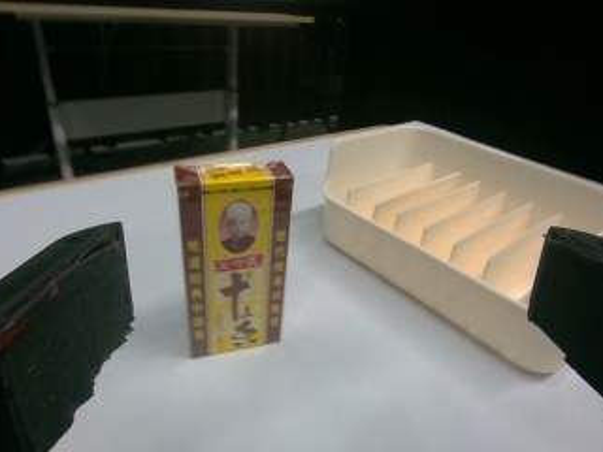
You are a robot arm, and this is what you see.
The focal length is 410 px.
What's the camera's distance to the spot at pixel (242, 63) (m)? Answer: About 2.483 m
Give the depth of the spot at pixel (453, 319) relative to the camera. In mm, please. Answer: About 292 mm
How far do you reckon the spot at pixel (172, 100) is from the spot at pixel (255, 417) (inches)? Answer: About 81.2 in
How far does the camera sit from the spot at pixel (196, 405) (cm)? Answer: About 23.0 cm
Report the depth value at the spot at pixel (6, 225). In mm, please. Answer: About 365 mm
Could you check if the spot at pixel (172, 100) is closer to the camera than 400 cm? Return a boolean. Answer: True
